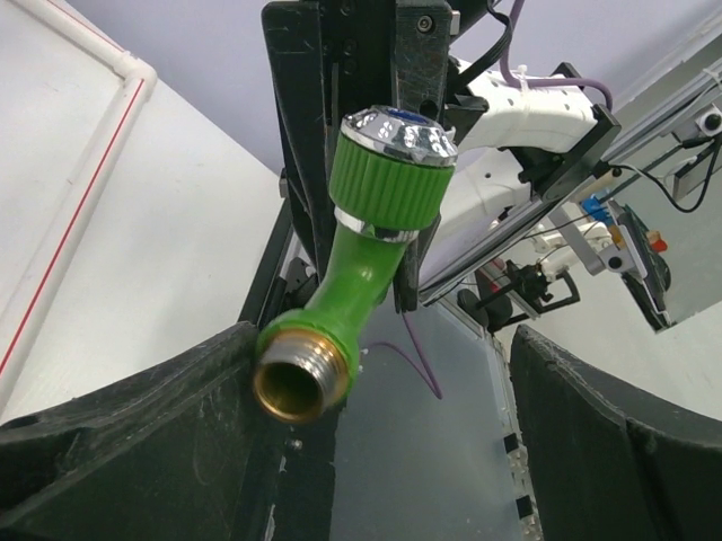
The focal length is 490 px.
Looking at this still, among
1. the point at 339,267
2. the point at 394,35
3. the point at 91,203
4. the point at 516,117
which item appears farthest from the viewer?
the point at 91,203

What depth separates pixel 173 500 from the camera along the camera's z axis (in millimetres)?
94

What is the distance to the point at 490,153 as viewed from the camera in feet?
1.76

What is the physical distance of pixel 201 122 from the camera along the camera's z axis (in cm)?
76.8

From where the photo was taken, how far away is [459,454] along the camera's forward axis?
747 millimetres

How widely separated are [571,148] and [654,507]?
1.583 ft

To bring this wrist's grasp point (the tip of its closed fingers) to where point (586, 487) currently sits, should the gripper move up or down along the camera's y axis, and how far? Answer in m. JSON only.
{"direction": "down", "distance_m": 0.019}

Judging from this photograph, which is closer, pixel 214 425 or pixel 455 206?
pixel 214 425

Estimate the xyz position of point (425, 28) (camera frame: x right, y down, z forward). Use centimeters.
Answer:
(2.6, -9.5, 19.1)

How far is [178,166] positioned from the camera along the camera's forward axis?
66.7cm

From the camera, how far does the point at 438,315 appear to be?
0.99m

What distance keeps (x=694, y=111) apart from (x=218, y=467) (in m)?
0.84

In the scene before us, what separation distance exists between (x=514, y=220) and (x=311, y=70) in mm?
704

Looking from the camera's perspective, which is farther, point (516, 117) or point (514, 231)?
point (514, 231)

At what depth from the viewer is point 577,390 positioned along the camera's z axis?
0.09 m

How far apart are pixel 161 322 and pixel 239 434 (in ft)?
1.34

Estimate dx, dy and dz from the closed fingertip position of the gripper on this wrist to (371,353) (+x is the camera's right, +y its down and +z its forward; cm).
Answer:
(1.0, 10.6, 58.7)

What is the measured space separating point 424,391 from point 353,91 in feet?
2.10

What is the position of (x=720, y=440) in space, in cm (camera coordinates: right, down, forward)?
(4.5, 2.1, 5.8)

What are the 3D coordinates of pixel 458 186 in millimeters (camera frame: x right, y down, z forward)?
(109, -93, 537)

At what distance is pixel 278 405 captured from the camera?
12.1 centimetres

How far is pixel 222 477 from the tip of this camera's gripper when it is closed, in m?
0.06

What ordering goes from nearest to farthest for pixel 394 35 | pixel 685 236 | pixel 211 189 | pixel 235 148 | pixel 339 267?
1. pixel 339 267
2. pixel 394 35
3. pixel 211 189
4. pixel 235 148
5. pixel 685 236

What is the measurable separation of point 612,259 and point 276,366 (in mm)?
864

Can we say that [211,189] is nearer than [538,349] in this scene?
No

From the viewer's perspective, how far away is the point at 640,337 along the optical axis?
7.848 feet

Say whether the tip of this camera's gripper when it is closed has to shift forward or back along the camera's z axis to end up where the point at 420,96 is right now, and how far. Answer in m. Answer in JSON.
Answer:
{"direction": "forward", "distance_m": 0.050}
